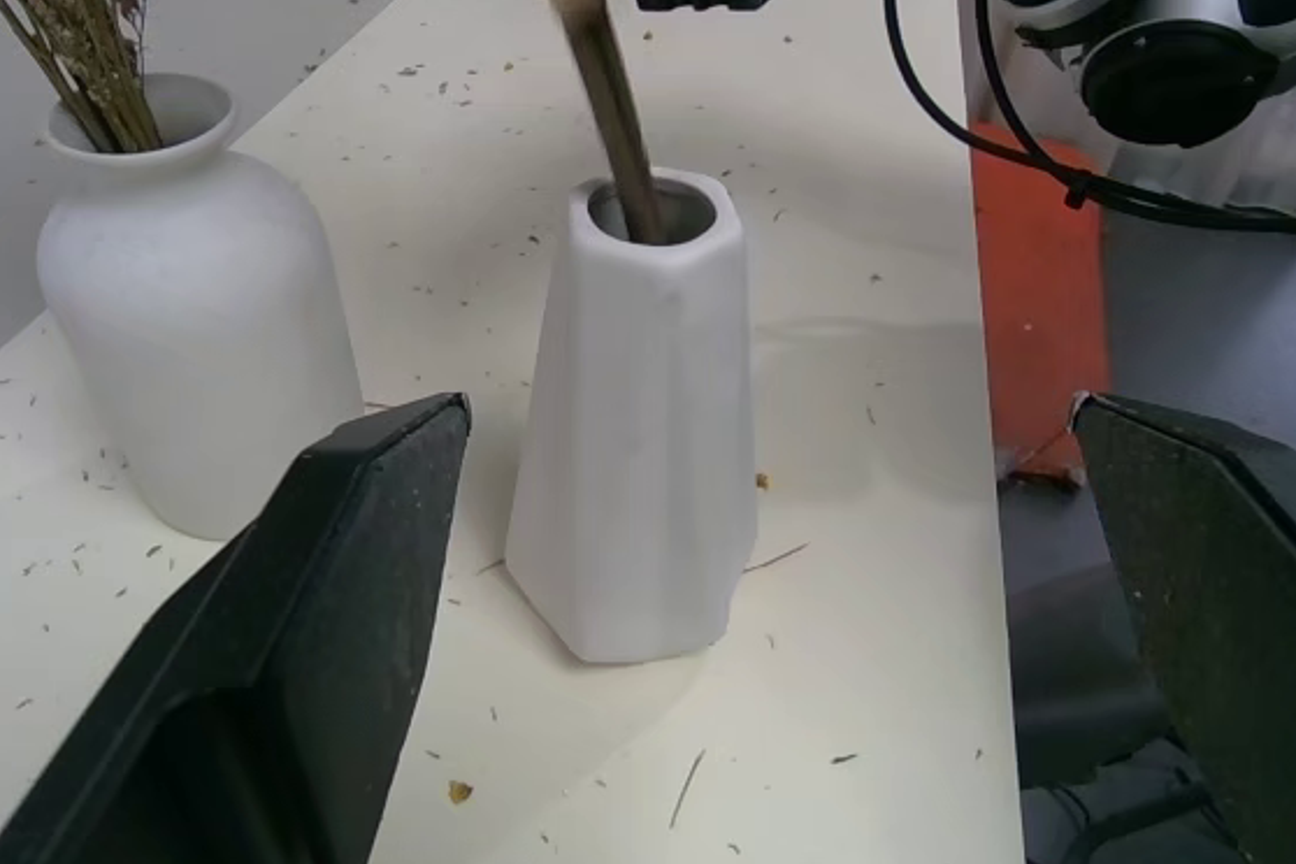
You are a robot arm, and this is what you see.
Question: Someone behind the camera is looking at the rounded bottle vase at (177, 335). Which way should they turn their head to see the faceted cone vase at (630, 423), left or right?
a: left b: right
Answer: b

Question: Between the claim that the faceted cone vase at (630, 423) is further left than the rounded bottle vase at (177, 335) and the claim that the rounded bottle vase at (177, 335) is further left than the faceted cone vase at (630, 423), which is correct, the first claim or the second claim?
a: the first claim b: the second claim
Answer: b

